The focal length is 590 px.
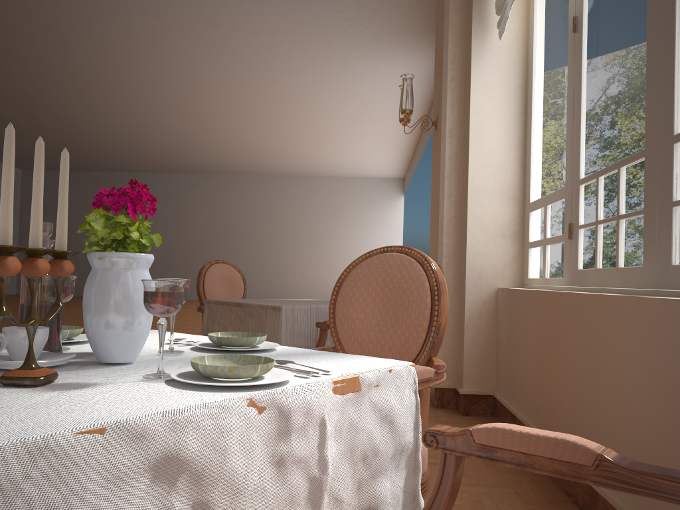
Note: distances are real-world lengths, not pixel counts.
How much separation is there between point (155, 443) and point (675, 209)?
1.81m

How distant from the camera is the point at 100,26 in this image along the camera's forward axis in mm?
7640

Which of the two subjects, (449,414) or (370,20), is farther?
(370,20)

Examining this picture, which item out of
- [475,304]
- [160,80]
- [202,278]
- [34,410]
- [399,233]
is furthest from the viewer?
[399,233]

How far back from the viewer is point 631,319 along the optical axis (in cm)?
180

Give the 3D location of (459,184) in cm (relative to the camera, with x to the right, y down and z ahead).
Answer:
(79, -51, 387)

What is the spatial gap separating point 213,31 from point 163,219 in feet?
38.5

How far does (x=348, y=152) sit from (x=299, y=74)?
563 centimetres

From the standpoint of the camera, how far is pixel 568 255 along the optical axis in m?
2.82

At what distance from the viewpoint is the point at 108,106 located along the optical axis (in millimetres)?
11360

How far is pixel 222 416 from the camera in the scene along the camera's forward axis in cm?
69

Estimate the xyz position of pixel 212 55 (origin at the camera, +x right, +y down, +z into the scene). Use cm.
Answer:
(-185, -300, 854)

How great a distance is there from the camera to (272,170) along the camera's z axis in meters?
17.8

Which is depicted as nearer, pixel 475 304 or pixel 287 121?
pixel 475 304

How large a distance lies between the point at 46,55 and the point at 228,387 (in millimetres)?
9577

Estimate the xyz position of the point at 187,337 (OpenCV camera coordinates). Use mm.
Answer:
(-357, 175, 1381)

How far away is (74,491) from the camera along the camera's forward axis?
54 cm

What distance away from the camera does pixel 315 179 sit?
726 inches

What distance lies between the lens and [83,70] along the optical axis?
9332 millimetres

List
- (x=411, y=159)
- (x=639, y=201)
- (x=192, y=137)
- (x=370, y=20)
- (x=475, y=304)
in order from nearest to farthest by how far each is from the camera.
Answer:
1. (x=639, y=201)
2. (x=475, y=304)
3. (x=370, y=20)
4. (x=192, y=137)
5. (x=411, y=159)

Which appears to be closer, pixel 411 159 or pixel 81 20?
pixel 81 20

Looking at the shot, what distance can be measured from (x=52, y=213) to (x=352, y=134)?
441 inches

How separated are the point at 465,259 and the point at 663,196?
5.84ft
